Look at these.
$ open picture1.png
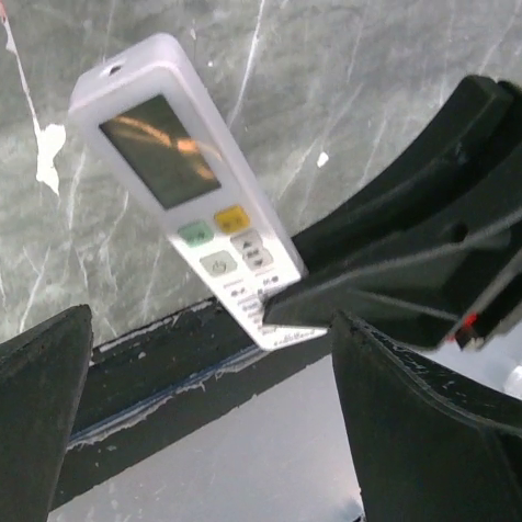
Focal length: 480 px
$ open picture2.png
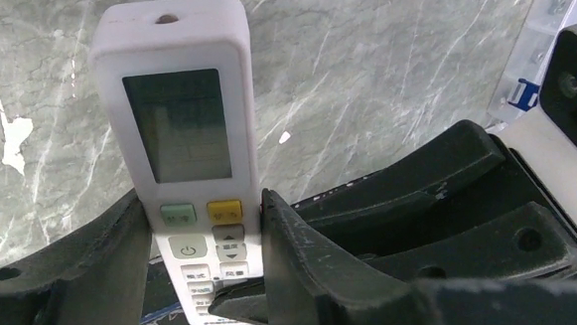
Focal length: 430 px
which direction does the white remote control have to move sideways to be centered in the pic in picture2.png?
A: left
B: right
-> B
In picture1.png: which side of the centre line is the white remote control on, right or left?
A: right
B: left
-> B
